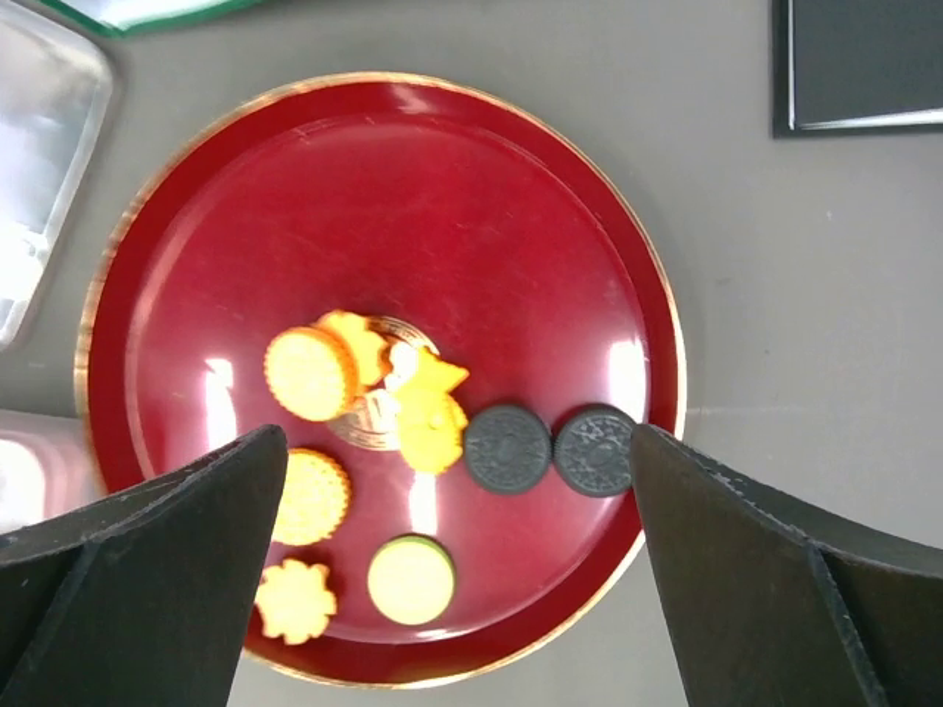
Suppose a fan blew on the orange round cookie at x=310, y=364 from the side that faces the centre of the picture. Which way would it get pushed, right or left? left
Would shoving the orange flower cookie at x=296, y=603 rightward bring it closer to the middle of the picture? yes
